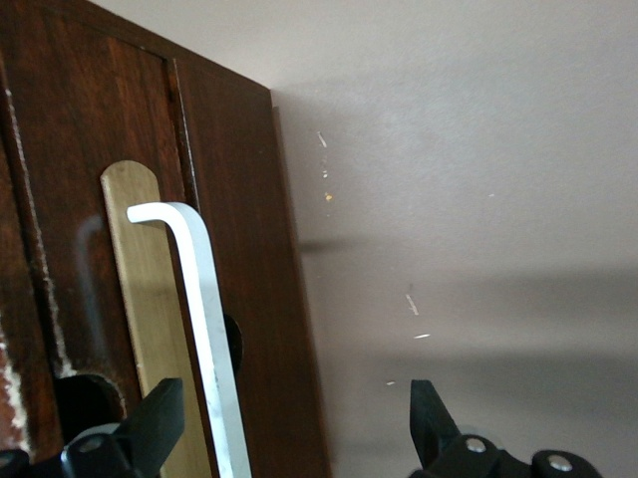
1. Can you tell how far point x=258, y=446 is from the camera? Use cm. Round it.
About 23 cm
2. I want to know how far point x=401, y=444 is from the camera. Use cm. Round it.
About 30 cm
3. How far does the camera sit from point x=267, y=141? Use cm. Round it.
About 29 cm
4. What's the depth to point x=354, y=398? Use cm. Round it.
About 31 cm
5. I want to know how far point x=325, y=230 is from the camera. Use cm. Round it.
About 30 cm
